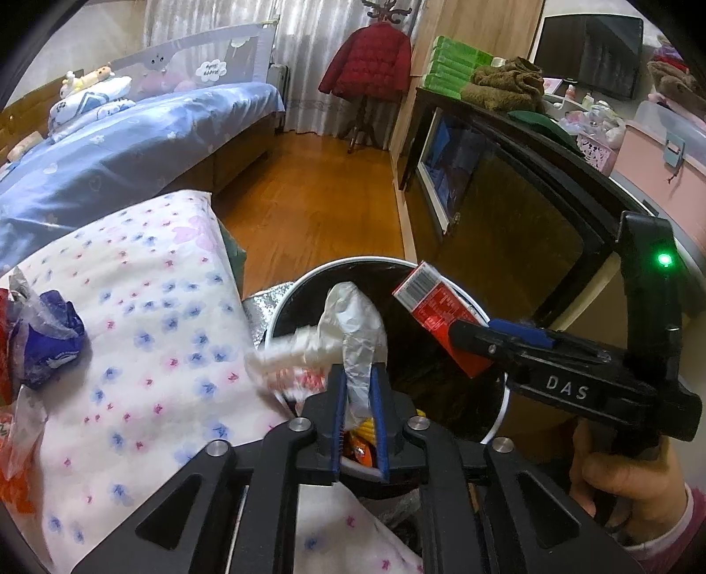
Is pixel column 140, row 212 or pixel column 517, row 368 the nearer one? pixel column 517, row 368
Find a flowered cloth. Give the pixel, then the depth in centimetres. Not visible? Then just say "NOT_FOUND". column 133, row 331, 13.8 centimeters
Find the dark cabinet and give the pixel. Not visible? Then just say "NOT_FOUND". column 508, row 199
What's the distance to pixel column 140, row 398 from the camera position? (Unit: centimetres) 11.5 centimeters
